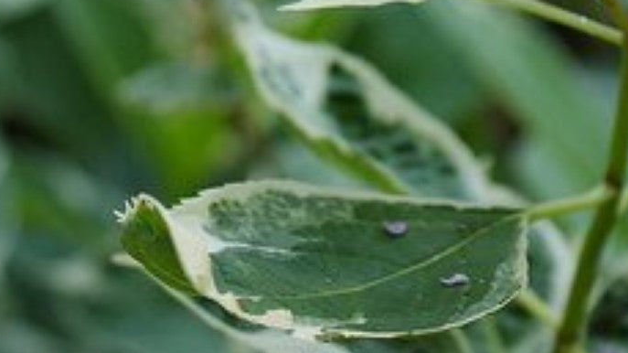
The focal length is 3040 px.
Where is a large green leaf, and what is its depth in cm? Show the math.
Position in the image: (333, 258)
Edge pixels: (124, 241), (525, 272)
Apparent size = √((525 − 124)² + (272 − 241)²) = 402 px
Physical size ≈ 6.7 cm
Depth = focal length × physical size ÷ apparent size = 3040 × 6.7 ÷ 402 = 50.7 cm
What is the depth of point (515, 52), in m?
0.937
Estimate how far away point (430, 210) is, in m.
0.532
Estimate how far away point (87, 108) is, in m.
1.067
